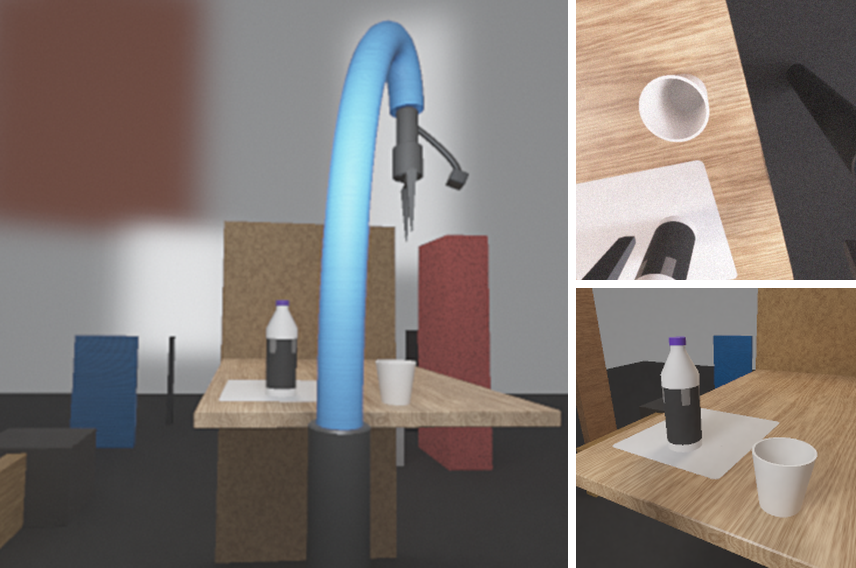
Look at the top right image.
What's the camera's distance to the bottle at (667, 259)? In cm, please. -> approx. 42.8cm
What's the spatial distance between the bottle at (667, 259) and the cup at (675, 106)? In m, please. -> approx. 0.214m
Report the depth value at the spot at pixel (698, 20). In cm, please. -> approx. 39.8cm
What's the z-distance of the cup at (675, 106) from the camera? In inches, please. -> approx. 17.4in
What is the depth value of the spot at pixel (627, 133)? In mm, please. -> approx. 469mm
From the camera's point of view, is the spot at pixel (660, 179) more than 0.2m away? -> yep
